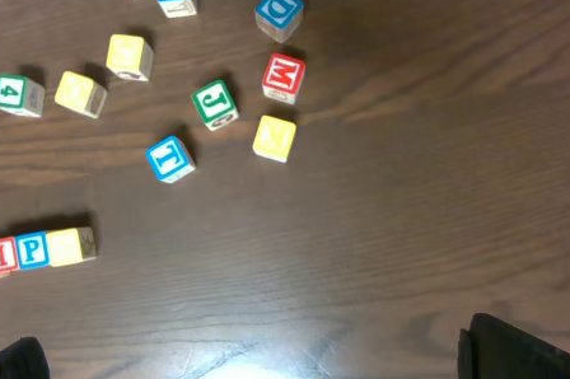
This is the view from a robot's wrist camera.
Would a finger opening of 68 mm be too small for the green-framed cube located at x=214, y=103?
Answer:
nope
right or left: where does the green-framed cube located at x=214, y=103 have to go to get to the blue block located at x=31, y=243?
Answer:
left
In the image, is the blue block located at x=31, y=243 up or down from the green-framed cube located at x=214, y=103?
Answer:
down
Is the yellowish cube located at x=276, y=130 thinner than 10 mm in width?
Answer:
nope
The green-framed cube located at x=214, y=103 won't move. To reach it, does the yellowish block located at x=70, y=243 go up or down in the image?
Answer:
up
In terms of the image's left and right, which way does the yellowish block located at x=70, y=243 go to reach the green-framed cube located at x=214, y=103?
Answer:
right
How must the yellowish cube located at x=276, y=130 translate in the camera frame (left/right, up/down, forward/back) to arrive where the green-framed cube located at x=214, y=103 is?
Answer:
53 mm left, then 24 mm up, then 6 mm forward
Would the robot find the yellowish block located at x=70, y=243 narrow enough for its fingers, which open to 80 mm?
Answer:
yep
